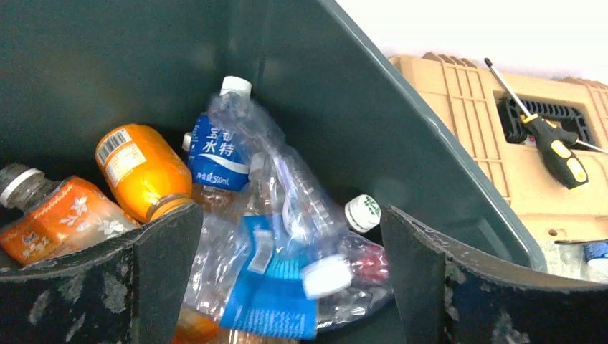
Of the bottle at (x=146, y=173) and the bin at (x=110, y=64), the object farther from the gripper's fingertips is the bin.
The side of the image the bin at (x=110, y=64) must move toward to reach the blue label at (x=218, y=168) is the right.
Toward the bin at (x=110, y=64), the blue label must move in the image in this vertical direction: up.
